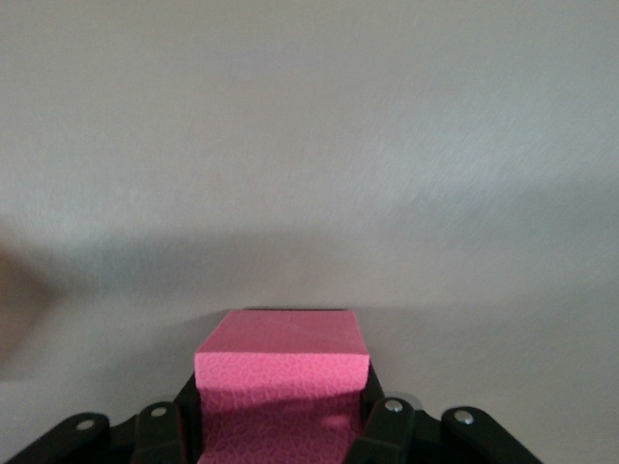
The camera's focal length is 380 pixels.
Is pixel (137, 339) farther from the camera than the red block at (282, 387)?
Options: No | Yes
Yes
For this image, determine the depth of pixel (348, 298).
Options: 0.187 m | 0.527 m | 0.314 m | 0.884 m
0.187 m
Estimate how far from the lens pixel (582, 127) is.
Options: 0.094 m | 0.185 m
0.185 m
